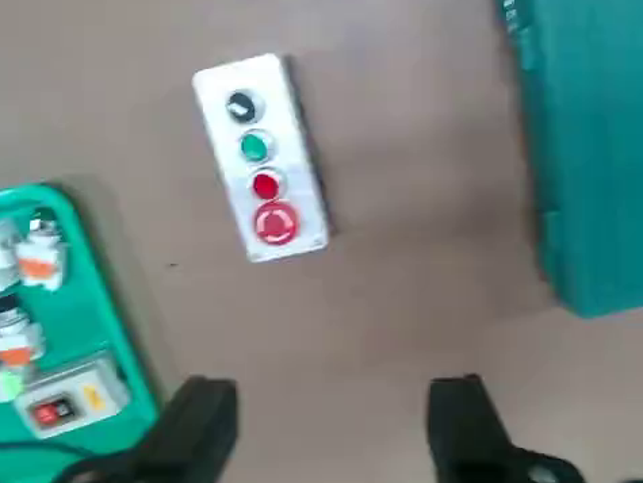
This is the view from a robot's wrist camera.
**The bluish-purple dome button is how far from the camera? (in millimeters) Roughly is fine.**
not in the image

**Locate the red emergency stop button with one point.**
274,225

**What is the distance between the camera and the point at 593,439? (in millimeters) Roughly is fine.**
593

